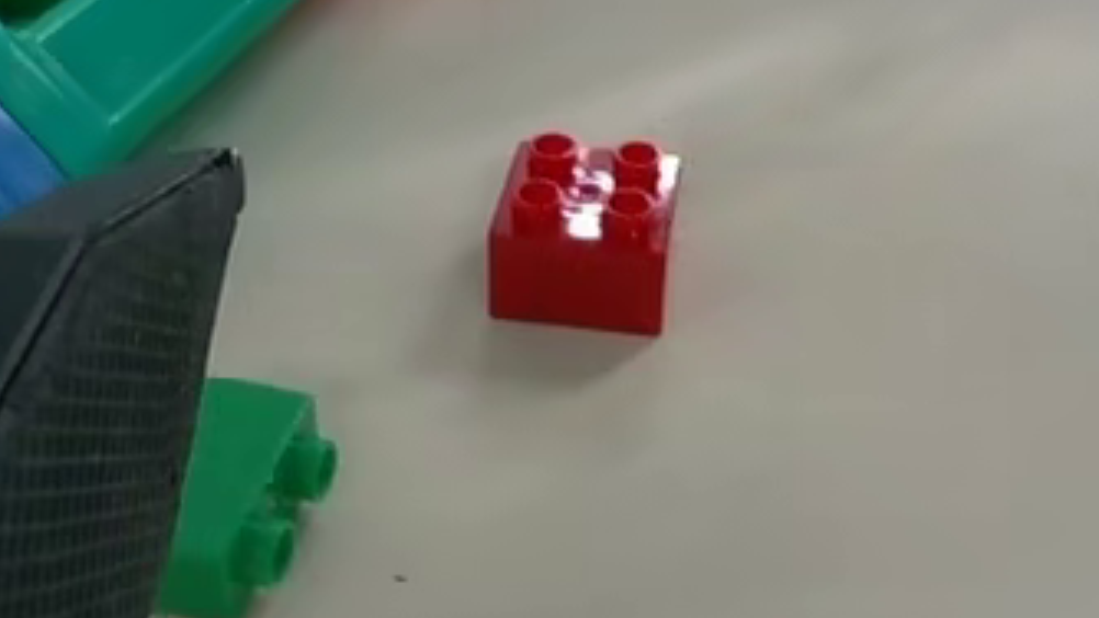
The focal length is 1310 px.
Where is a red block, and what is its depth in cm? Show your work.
Position in the image: (584, 215)
Edges: (490, 222), (670, 241)
Span in the image = √((670 − 490)² + (241 − 222)²) = 181 px
True span ≈ 3.1 cm
Depth = focal length × true span / span in the image = 1310 × 3.1 / 181 = 22.4 cm
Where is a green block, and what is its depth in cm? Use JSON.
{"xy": [264, 461], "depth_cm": 17.8}
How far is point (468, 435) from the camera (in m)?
0.20
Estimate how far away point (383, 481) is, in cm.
19.6
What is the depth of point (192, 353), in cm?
9.0
